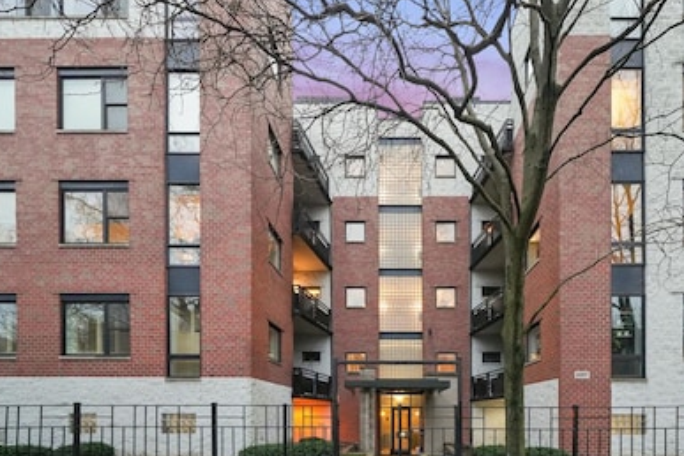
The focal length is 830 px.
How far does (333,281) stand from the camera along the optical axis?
3782cm

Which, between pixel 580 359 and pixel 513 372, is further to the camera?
pixel 580 359

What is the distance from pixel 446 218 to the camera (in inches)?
1482

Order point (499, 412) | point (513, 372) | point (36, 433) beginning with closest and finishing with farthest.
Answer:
1. point (513, 372)
2. point (36, 433)
3. point (499, 412)

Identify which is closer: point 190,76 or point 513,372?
point 513,372

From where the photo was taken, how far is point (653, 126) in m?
22.6

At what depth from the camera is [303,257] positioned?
34987 millimetres

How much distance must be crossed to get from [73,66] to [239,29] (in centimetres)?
1378

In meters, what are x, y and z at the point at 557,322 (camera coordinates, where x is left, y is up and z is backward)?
(-6.04, -2.65, -22.98)

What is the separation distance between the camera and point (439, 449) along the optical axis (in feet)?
104

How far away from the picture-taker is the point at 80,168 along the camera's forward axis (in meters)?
23.1

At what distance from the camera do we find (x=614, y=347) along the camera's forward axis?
22.6m

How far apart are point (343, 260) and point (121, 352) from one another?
53.2 ft

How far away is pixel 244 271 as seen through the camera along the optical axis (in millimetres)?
22866

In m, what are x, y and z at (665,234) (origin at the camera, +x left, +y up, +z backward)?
(-8.84, -0.17, -22.19)

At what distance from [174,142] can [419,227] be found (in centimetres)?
1693

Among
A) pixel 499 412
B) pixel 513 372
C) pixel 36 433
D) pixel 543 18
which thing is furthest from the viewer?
pixel 499 412

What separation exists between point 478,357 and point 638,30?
17.9m

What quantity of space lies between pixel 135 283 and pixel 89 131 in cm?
432

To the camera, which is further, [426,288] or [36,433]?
[426,288]

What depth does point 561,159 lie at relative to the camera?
23.0 meters

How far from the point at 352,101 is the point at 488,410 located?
22380mm

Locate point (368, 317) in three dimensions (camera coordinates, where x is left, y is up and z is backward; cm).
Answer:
(-122, -401, -3748)
